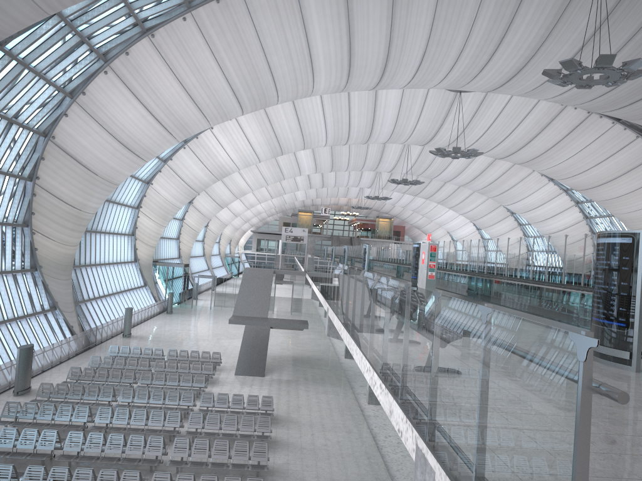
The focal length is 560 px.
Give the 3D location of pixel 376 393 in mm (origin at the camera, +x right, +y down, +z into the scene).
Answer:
(606, 1673, 6069)

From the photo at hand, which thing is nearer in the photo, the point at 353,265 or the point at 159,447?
the point at 159,447

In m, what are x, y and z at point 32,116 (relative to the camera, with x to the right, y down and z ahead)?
(-12.53, -5.41, 24.18)

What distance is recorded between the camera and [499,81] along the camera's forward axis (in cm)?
3231

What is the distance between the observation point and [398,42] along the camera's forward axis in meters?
27.9

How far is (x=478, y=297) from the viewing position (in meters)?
16.7

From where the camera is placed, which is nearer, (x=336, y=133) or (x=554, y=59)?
(x=554, y=59)

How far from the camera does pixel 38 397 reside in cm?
2087

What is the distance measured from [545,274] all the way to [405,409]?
12.5 meters

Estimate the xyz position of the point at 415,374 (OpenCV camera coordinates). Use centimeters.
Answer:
(74, 104, 431)

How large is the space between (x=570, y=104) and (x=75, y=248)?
103 feet

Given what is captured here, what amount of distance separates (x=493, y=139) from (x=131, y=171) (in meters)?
30.8

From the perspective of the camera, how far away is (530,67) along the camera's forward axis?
99.0ft

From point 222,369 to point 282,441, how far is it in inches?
405

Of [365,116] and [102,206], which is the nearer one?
[102,206]

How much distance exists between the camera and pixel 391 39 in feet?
90.3

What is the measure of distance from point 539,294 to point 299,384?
15413mm

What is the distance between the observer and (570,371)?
201 centimetres

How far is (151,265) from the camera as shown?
49364 mm

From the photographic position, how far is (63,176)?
1089 inches

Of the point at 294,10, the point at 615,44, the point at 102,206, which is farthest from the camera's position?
the point at 102,206

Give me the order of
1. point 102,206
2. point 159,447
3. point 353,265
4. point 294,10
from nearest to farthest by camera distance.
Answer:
point 159,447 → point 294,10 → point 102,206 → point 353,265

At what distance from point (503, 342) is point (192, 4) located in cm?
2431
